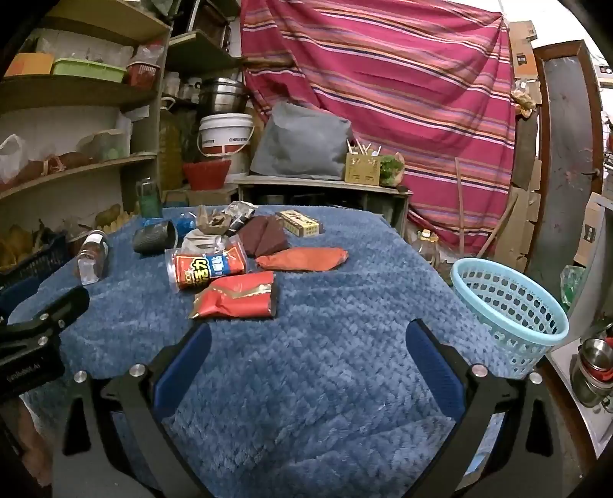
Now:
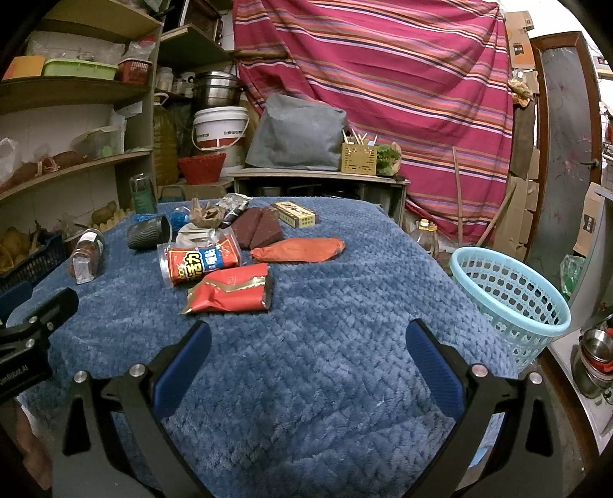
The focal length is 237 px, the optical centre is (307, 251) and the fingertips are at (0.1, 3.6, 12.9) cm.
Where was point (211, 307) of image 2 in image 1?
[217, 312]
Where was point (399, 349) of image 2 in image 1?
[400, 356]
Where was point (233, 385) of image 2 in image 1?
[240, 388]
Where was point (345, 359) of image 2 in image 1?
[348, 365]
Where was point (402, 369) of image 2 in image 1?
[403, 375]
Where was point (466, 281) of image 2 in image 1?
[466, 291]
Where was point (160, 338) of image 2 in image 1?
[166, 341]
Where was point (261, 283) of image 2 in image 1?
[267, 290]
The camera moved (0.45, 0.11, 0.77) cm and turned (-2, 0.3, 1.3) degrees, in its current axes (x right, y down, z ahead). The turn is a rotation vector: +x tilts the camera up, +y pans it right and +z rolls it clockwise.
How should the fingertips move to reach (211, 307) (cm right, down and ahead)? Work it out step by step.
Same point in image 1: (217, 312)
Lens distortion: small
Without the rotation = (217, 312) rotated by (2, -0.3, -1.3) degrees = (218, 305)
Shift in x = 218 − 211 = 7 px, too small to triangulate
Depth ≈ 21.1 cm
Right of the camera ≈ -9.3 cm
Down from the camera ≈ 5.4 cm
Offset = (right, down, depth) − fingertips = (-9.3, 5.4, 21.1) − (0.1, 3.6, 12.9) = (-9.4, 1.8, 8.2) cm
Is that point where the fingertips would close? no
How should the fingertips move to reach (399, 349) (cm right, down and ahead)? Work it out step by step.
Same point in image 1: (400, 356)
Lens distortion: too large to triangulate
Depth ≈ 18.0 cm
Right of the camera ≈ 7.9 cm
Down from the camera ≈ 8.4 cm
Offset = (right, down, depth) − fingertips = (7.9, 8.4, 18.0) − (0.1, 3.6, 12.9) = (7.8, 4.8, 5.1) cm
Is that point where the fingertips would close? no
